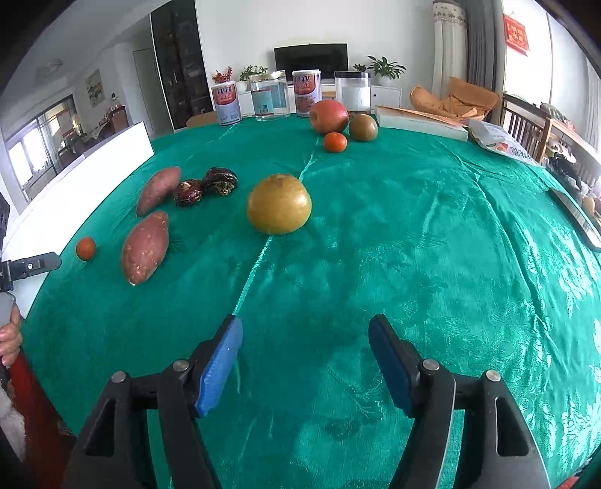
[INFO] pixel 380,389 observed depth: 4.1 in
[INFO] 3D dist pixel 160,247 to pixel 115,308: 2.8 in
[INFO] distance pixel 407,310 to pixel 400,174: 7.5 in
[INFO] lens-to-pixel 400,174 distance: 10.1 in
